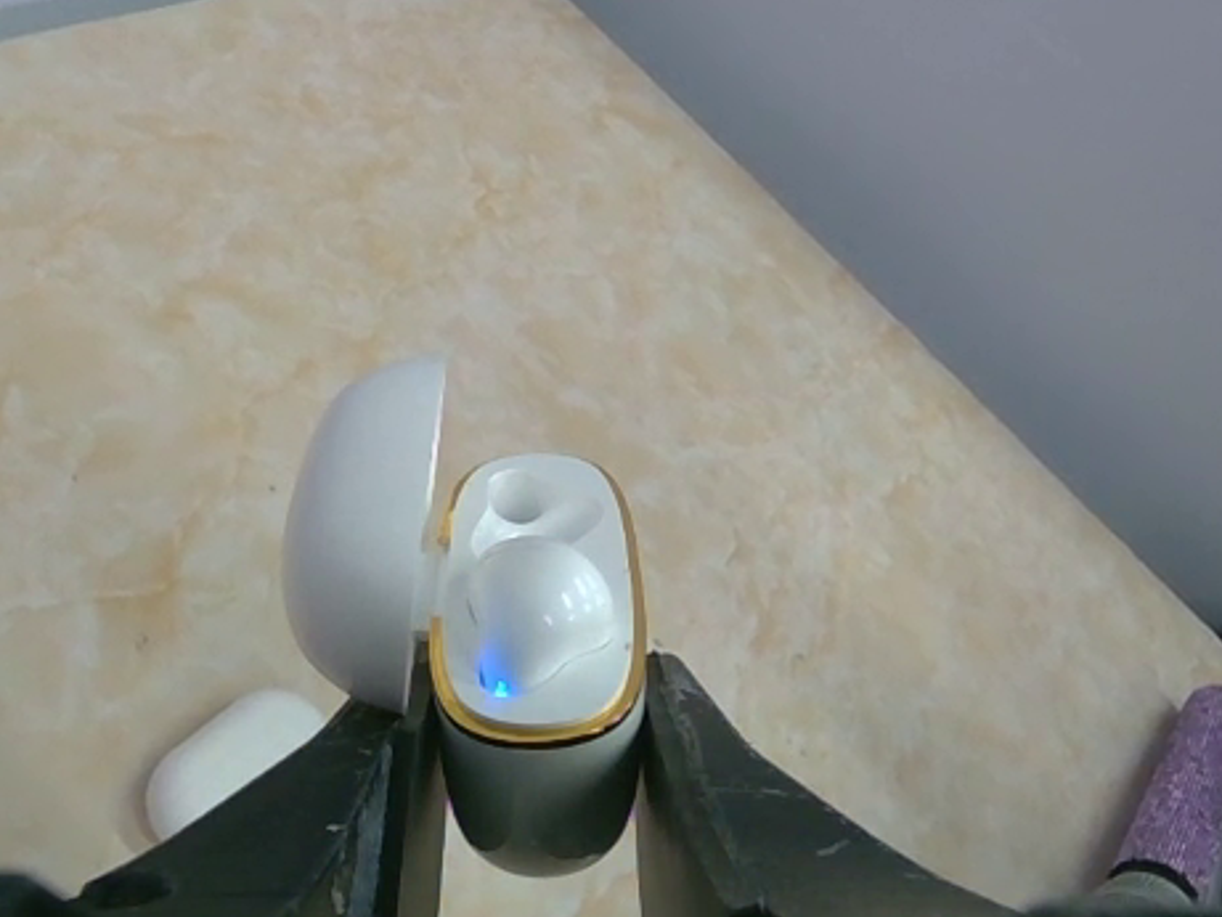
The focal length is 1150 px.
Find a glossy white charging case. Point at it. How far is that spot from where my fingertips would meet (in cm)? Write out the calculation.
Where the fingertips would meet: at (535, 682), depth ≈ 14.9 cm
Glossy white charging case: at (497, 584), depth ≈ 11.7 cm
Ahead = object depth - fingertip depth = 11.7 - 14.9 = -3.2 cm
Right of the fingertips ≈ -0.4 cm
Down from the fingertips ≈ -1.4 cm
Total distance = √(ahead² + right² + down²) = √((-3.2)² + (-0.4)² + (-1.4)²) = 3.5 cm
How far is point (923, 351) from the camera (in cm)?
76.7
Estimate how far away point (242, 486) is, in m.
0.449
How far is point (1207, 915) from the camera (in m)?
0.033
